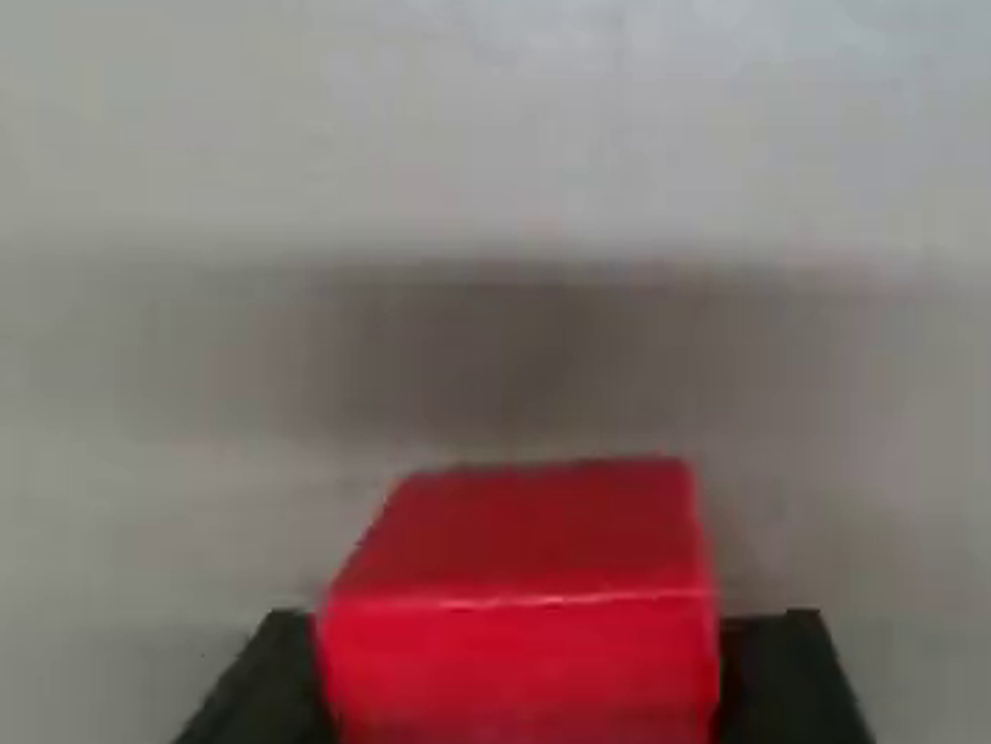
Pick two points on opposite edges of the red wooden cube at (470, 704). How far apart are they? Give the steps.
True span ≈ 4.3 cm
Edge pixels: (333, 713), (719, 689)
Span in pixels = √((719 - 333)² + (713 - 689)²) = 387 px
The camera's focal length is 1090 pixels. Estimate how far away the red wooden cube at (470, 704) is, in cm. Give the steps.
Distance from the camera = focal length · true span / span in pixels = 1090 · 4.3 / 387 = 12.1 cm
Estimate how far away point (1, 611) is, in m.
0.18
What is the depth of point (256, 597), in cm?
17.8
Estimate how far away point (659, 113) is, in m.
0.17
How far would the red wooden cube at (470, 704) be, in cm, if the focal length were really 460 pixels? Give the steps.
Distance from the camera = focal length · true span / span in pixels = 460 · 4.3 / 387 = 5.1 cm
